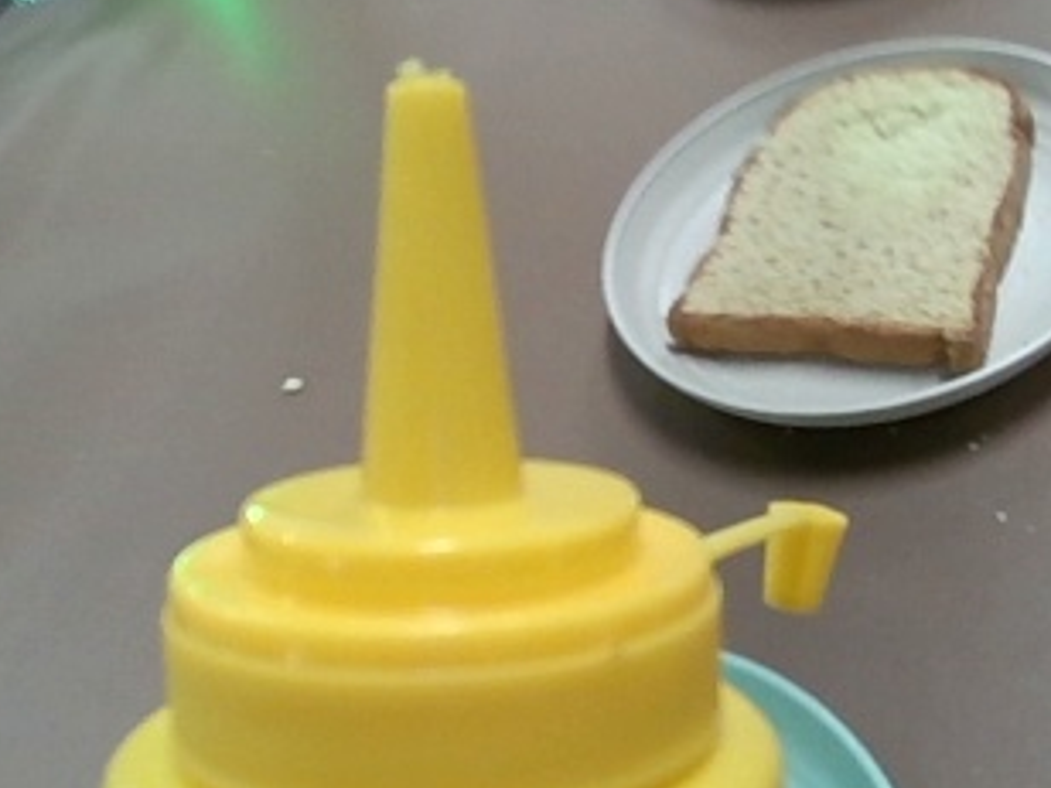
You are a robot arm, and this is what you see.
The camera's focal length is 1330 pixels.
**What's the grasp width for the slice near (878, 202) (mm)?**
109

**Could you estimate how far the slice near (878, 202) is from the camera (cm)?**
49

